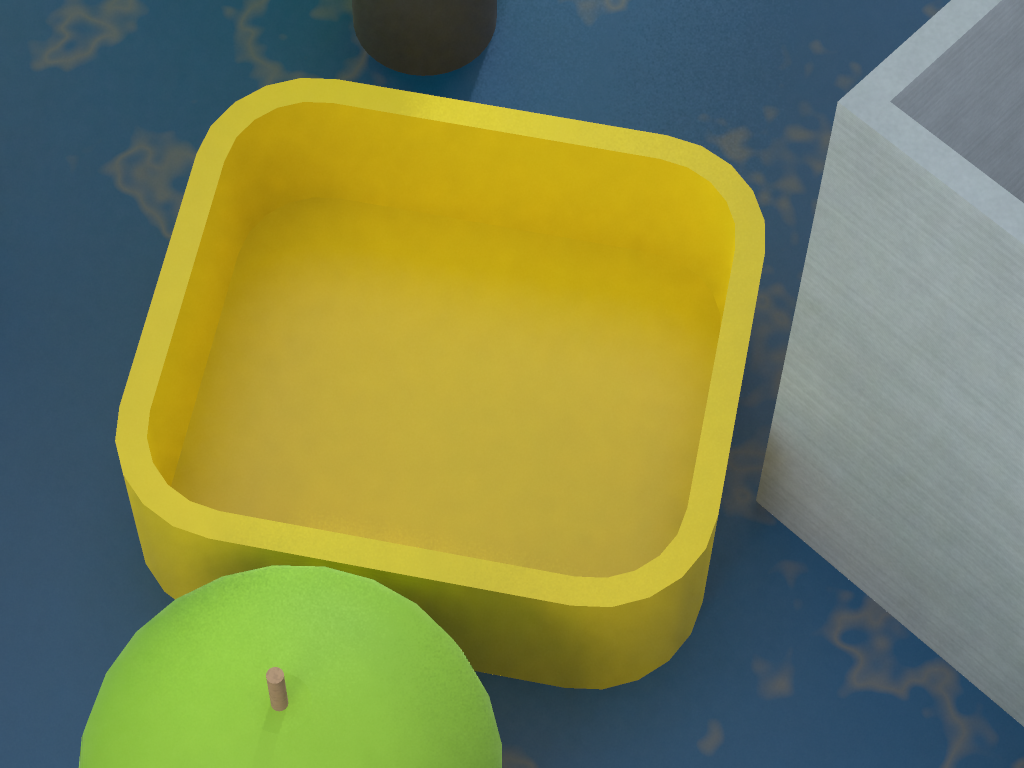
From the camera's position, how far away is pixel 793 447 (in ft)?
1.446

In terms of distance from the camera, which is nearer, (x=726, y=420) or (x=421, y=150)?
(x=726, y=420)

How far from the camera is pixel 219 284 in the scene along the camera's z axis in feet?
1.552

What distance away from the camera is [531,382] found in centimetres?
47.3

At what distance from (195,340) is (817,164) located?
0.400 feet

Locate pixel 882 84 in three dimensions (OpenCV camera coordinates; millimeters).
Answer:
(50, -40, 362)

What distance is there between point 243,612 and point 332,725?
0.077 ft

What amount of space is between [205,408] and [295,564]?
5.3 centimetres

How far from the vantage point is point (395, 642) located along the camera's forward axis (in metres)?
0.393

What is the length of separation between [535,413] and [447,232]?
40 millimetres

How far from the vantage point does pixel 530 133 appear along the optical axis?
46.2cm

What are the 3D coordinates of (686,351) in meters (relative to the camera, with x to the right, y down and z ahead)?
(0.031, -0.006, 0.476)

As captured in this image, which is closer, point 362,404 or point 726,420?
point 726,420

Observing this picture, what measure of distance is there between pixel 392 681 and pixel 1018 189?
13.6 cm

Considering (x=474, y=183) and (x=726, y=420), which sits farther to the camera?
(x=474, y=183)

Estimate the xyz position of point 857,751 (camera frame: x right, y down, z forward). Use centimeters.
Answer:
(5.7, 6.0, 44.4)

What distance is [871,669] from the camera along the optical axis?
45.1 centimetres

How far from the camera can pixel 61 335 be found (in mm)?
480

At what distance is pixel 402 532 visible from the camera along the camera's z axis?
459 millimetres

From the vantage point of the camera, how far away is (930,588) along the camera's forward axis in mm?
438

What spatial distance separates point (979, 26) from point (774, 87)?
0.139 meters
